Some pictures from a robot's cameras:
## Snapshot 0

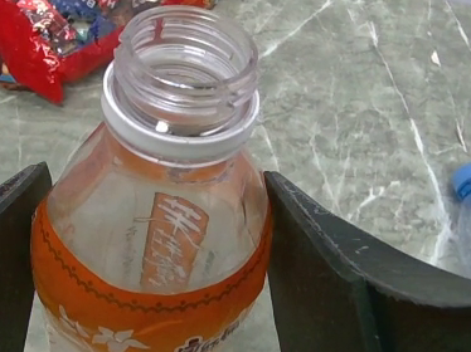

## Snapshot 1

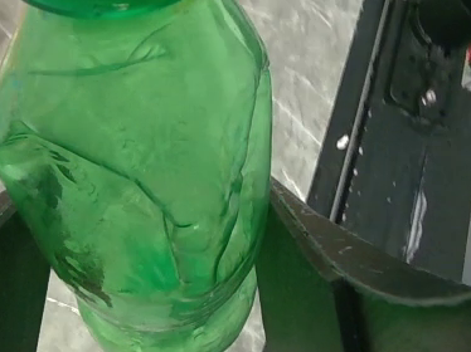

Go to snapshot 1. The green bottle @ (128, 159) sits 7cm from the gripper's fingertips.
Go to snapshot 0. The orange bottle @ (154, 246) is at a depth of 10cm.
